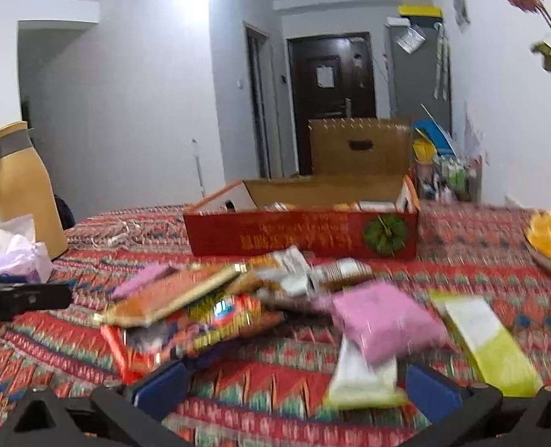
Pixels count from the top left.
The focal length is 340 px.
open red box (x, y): (301, 235)
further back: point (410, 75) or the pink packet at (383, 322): point (410, 75)
